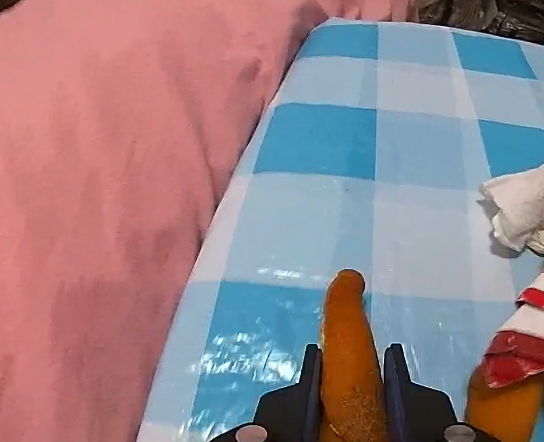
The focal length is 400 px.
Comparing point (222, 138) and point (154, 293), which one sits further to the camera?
point (222, 138)

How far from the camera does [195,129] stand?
0.190m

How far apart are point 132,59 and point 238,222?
114 millimetres

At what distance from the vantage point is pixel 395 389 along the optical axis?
9.0 centimetres

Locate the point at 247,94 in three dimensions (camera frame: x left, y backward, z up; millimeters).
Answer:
(15, -215, 69)

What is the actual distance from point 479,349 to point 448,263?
36mm

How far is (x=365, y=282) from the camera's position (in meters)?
0.142

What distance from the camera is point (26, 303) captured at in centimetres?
12.7

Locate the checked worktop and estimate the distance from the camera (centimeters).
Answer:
[418, 124], 19.6 centimeters

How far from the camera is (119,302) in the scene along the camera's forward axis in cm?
14.1

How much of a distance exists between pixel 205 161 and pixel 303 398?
0.124m

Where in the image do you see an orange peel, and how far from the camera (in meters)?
[352,406], 0.094 meters

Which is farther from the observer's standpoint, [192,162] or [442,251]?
[192,162]

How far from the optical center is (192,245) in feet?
0.541

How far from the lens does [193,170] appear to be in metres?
0.180

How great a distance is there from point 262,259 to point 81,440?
9.6 cm

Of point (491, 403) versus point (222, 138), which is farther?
point (222, 138)

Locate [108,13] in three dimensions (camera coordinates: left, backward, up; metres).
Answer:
(0.120, -0.241, 0.145)

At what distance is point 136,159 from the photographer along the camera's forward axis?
170mm
